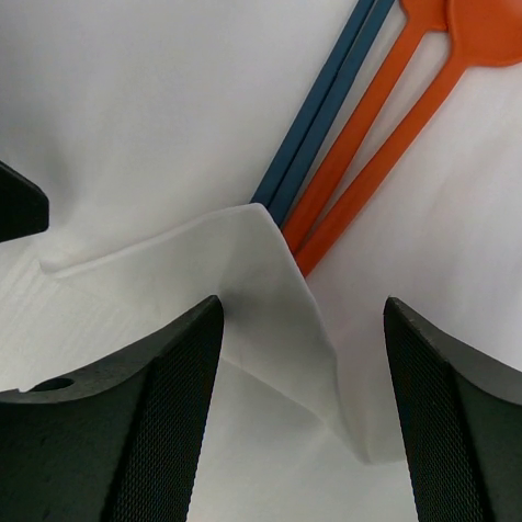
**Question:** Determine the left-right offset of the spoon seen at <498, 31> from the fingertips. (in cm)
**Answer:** right by 7

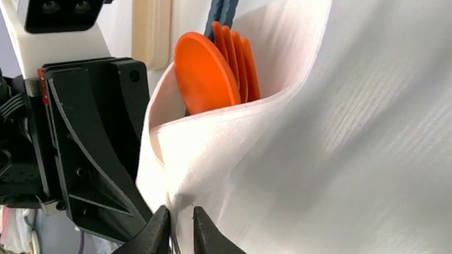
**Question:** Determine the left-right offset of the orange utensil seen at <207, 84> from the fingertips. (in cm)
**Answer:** right by 1

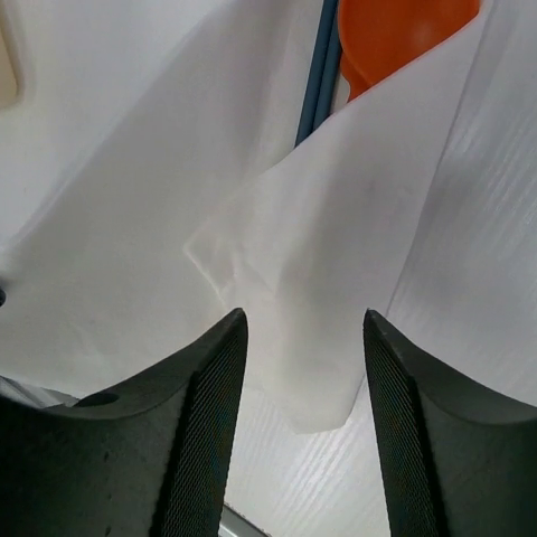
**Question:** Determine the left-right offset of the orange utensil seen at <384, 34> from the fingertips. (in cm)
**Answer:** right by 3

